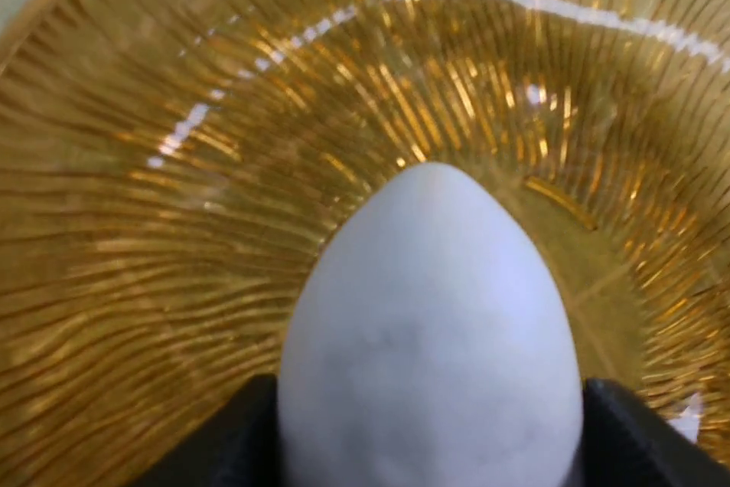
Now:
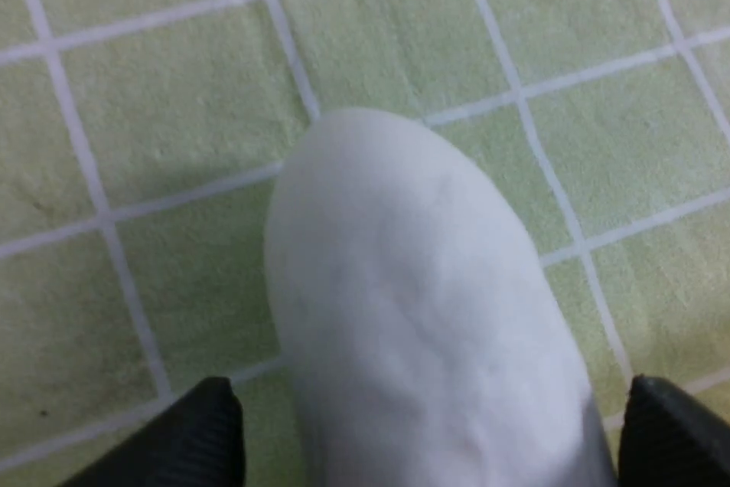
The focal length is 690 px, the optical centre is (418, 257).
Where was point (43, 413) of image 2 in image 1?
out of view
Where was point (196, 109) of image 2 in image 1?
out of view
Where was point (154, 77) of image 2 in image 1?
out of view
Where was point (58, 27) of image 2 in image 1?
out of view
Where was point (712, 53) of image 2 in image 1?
out of view
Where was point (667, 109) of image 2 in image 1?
out of view
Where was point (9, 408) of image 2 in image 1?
out of view
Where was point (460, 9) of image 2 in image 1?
out of view
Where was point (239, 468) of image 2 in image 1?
on the gripper
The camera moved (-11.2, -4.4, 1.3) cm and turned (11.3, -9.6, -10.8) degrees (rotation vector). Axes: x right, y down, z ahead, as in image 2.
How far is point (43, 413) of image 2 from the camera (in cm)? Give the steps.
Match in image 1: out of view, so can't triangulate
Depth: about 13.7 cm
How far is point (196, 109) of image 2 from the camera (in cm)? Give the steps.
Match in image 1: out of view, so can't triangulate
Depth: about 15.6 cm
